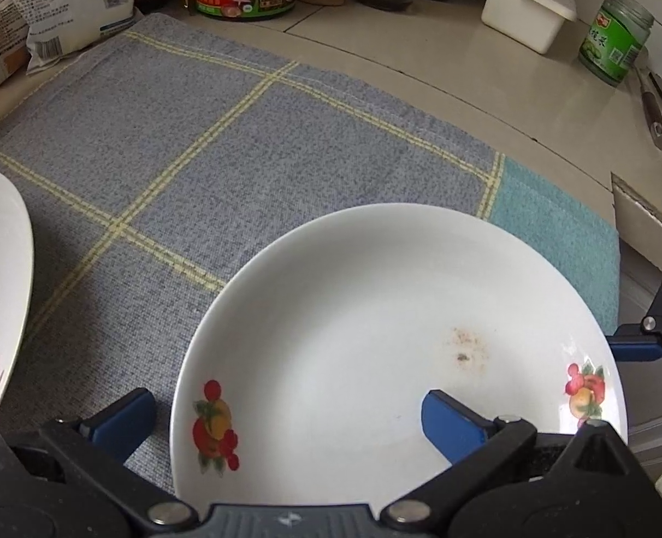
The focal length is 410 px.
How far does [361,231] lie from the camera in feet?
0.532

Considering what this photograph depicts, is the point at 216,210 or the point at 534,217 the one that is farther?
the point at 534,217

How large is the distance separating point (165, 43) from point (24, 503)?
1.038 ft

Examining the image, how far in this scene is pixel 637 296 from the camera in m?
0.288

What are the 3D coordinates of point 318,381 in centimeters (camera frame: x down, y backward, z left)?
(4.3, -15.2, 0.5)

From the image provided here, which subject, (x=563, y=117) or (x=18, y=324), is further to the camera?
(x=563, y=117)

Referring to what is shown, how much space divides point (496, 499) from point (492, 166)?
224 millimetres

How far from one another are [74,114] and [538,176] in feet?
1.027

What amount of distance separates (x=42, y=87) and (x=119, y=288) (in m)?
0.202

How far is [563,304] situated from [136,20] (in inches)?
14.77

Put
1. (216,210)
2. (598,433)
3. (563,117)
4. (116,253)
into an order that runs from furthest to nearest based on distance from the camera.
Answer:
(563,117), (216,210), (116,253), (598,433)

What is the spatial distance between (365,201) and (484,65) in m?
0.232

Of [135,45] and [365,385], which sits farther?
[135,45]

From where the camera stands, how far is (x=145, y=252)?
17.4 cm

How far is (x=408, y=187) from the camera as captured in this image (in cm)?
22.0

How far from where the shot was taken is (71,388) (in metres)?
0.136

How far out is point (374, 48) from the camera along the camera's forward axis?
0.993 ft

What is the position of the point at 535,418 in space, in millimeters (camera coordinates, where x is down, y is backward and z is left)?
(64, -157, -93)

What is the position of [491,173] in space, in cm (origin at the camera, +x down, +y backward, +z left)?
(-6.0, -23.7, -10.1)

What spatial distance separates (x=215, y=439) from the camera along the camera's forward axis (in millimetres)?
120

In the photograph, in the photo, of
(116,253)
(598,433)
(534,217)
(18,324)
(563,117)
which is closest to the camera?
(598,433)

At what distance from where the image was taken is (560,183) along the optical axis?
255mm

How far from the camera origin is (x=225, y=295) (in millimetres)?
135
